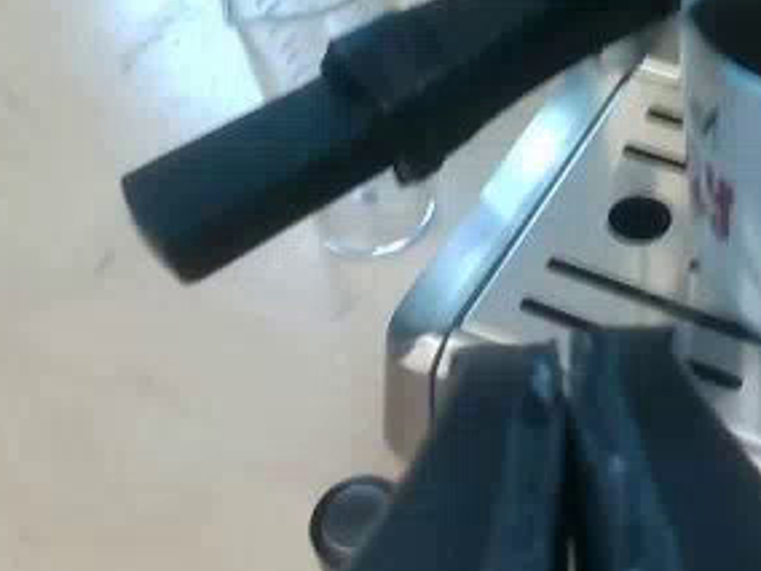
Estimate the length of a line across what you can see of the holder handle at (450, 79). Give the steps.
Actual size ≈ 2.8 cm
Opposite edges: (414, 7), (476, 132)
Size in the image = √((476 − 414)² + (132 − 7)²) = 140 px
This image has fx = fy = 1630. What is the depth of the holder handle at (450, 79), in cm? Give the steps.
Depth = focal length × actual size / size in the image = 1630 × 2.8 / 140 = 32.6 cm
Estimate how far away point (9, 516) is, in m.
0.489
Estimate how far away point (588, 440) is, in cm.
9.7
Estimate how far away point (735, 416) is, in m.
0.420
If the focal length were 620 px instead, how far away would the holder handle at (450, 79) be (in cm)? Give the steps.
Depth = focal length × actual size / size in the image = 620 × 2.8 / 140 = 12.4 cm
